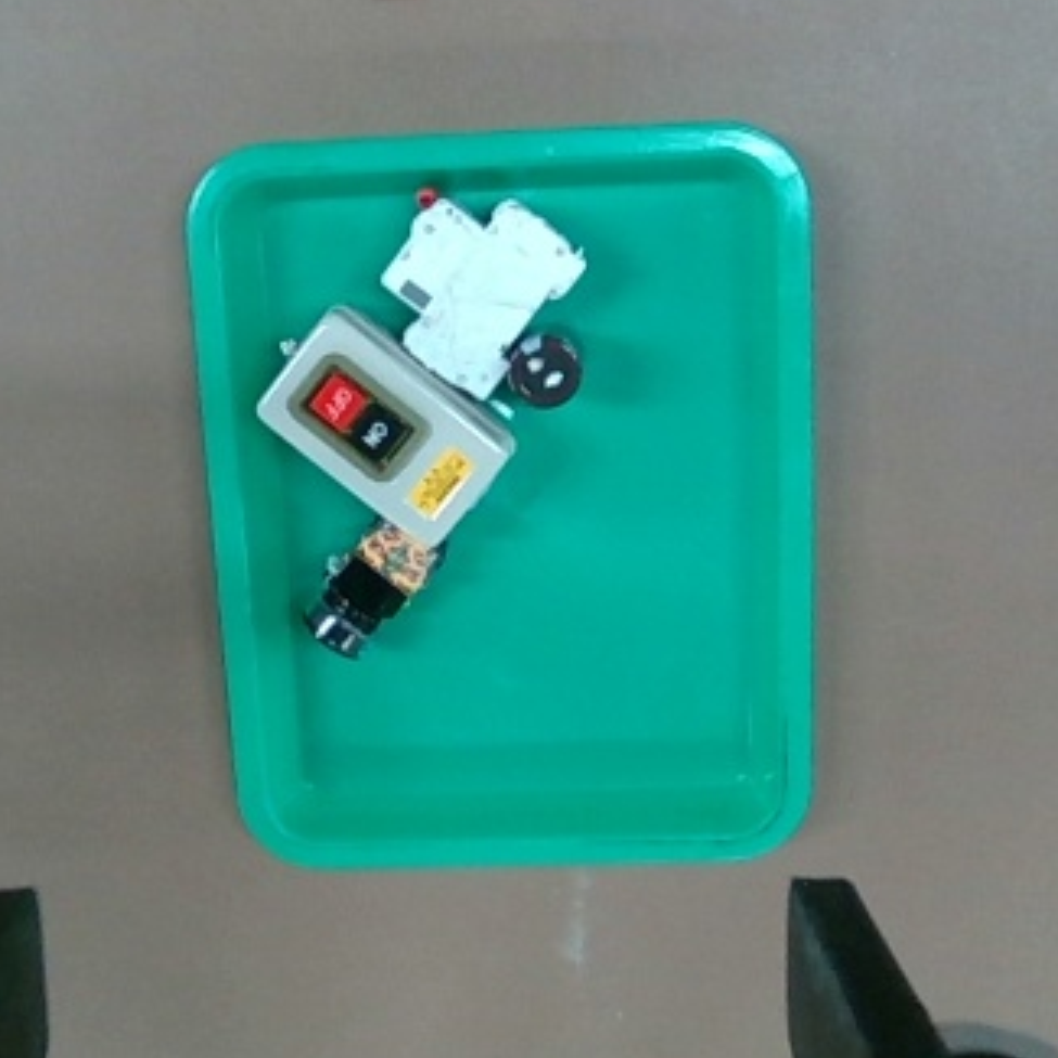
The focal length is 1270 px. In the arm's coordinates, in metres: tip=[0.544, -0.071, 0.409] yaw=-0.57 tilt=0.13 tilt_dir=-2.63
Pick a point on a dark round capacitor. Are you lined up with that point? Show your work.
Dark round capacitor: at (545, 375)
Spot straight below the gripper: (532, 400)
Error right in the image ≈ 0.006 m
Error up in the image ≈ 0.010 m
Image right, in the arm's axes = (cos(yaw), sin(yaw)) = (cos(-0.57), sin(-0.57)) = (0.842, -0.540)
Image up, in the arm's axes = (-sin(yaw), cos(yaw)) = (0.540, 0.842)
Move = error right × image right + error up × image up = 0.006 × (0.842, -0.540) + 0.010 × (0.540, 0.842) = (0.010, 0.005) m
New position = tip + move = (0.544, -0.071) + (0.010, 0.005) = (0.554, -0.066) m
Length of the move = √(0.010² + 0.005²) = 0.011 m
Lined up (within 0.02 m)? 0.011 < 0.02, so yes
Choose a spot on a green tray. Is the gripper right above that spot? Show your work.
Green tray: at (590, 695)
Spot straight below the gripper: (532, 400)
Error right in the image ≈ 0.024 m
Error up in the image ≈ -0.151 m
Image right, in the arm's axes = (cos(yaw), sin(yaw)) = (cos(-0.57), sin(-0.57)) = (0.842, -0.540)
Image up, in the arm's axes = (-sin(yaw), cos(yaw)) = (0.540, 0.842)
Move = error right × image right + error up × image up = 0.024 × (0.842, -0.540) + (-0.151) × (0.540, 0.842) = (-0.061, -0.140) m
New position = tip + move = (0.544, -0.071) + (-0.061, -0.140) = (0.483, -0.211) m
Length of the move = √((-0.061)² + (-0.140)²) = 0.153 m
Lined up (within 0.02 m)? 0.153 ≥ 0.02, so no
